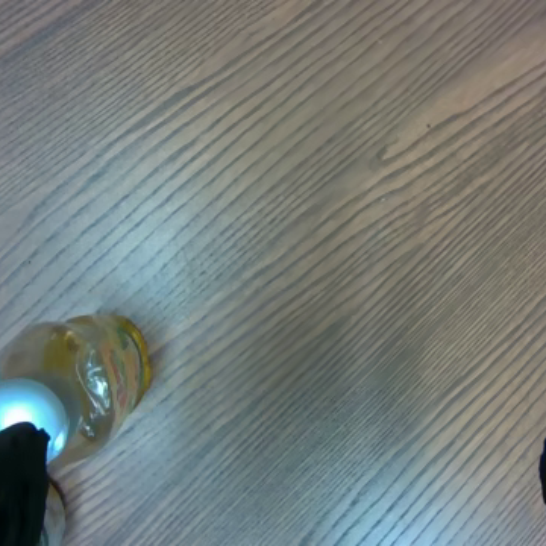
Tell me how far the end effector's fingertips are from the bottle at <56, 387>. A rough figure will do.
=> Roughly 5 in.
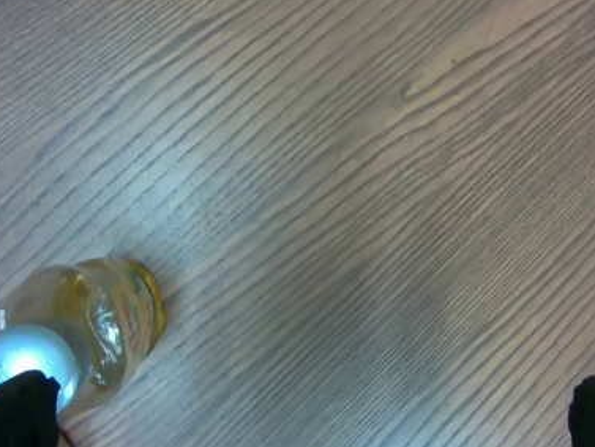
Tell me how far the end effector's fingertips are from the bottle at <81, 318>. A rough figure will do.
=> Roughly 5 in.
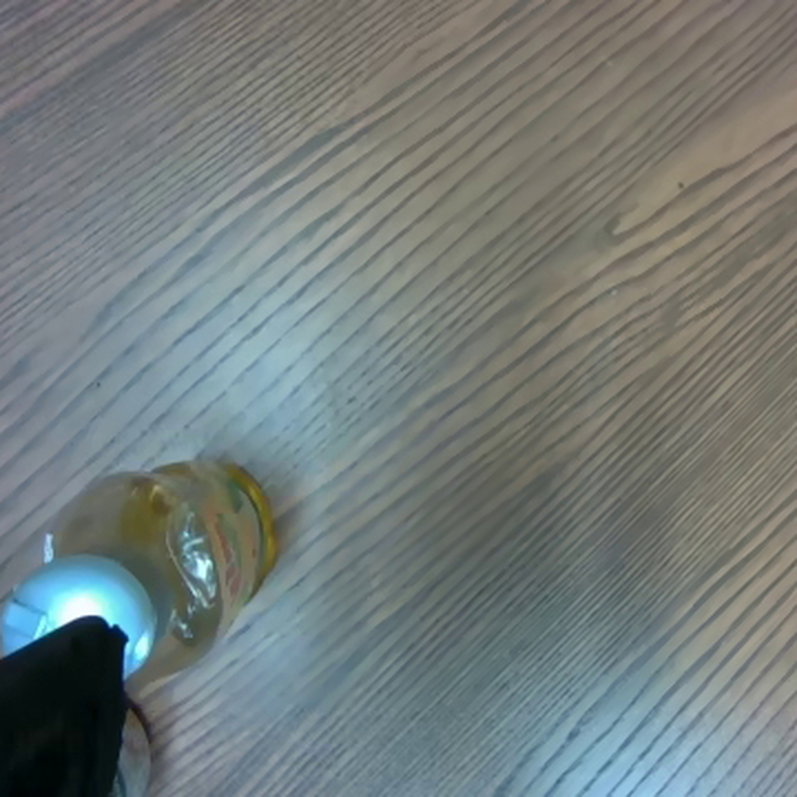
Tell me how far the end effector's fingertips are from the bottle at <195, 541>. A rough figure will do.
=> Roughly 6 in.
